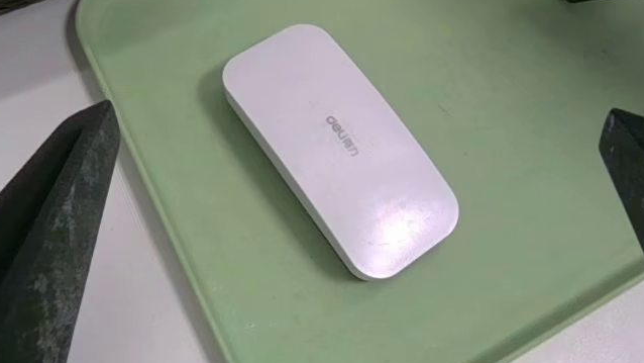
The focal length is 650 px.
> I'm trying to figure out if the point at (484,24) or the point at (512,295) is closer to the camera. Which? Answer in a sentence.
Between the point at (484,24) and the point at (512,295), the lens is nearest to the point at (512,295).
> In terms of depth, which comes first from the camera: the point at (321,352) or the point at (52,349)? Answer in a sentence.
Looking at the point at (321,352) and the point at (52,349), the camera sits closer to the point at (52,349).
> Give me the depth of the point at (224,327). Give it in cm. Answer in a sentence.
The camera is separated from the point at (224,327) by 29.9 cm.
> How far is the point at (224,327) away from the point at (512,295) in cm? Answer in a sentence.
distance from the point at (224,327) to the point at (512,295) is roughly 13.9 cm
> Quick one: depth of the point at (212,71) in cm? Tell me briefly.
The depth at the point at (212,71) is 34.1 cm.
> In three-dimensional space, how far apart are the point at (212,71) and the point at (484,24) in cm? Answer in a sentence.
Going straight from the point at (212,71) to the point at (484,24) covers 15.8 cm.
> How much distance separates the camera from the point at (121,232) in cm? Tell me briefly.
The point at (121,232) is at a depth of 30.8 cm.
